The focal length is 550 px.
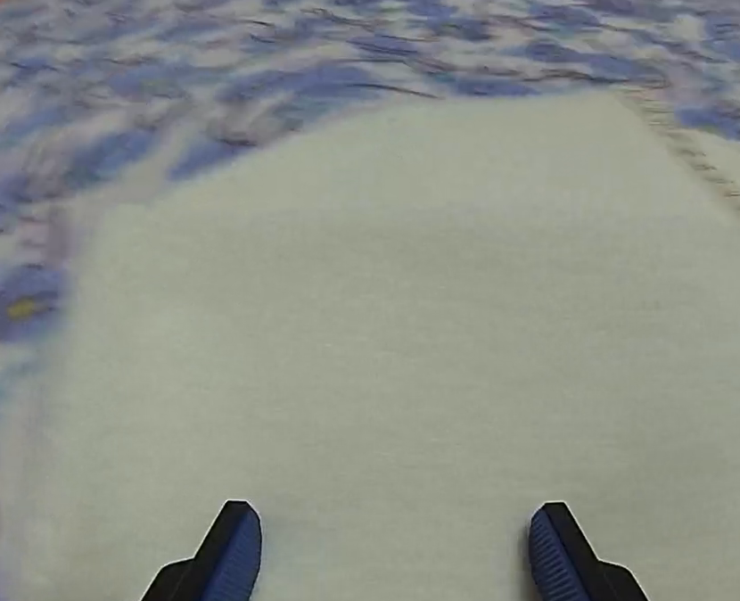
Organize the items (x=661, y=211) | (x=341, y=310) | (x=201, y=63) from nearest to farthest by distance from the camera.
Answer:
(x=341, y=310) → (x=661, y=211) → (x=201, y=63)

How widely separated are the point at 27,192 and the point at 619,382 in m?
0.259

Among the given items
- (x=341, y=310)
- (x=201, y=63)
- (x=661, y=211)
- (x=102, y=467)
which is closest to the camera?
(x=102, y=467)

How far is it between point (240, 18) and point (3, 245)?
9.89 inches

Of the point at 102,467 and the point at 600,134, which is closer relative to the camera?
the point at 102,467

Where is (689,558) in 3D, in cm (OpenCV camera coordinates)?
(7.7, 6.0, 10.5)

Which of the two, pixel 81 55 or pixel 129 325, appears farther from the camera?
pixel 81 55

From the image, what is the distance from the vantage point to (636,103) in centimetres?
26.6

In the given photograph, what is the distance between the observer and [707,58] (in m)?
0.351

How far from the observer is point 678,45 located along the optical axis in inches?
14.16

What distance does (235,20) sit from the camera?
35.7 centimetres

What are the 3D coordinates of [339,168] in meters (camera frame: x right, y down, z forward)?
(-0.012, -0.051, 0.209)

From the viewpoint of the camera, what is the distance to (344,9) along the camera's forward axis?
1.205ft

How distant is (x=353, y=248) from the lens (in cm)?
17.0

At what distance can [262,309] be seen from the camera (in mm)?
154

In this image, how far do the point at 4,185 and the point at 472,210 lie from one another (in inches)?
8.84

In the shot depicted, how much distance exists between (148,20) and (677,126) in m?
0.382

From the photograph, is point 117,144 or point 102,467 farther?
point 117,144

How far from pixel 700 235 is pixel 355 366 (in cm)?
14.4

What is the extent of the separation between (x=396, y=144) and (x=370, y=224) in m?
0.055

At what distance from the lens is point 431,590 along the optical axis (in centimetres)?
10.5

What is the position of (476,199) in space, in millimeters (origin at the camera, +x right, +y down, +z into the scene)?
(38, -37, 193)

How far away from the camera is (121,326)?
153mm
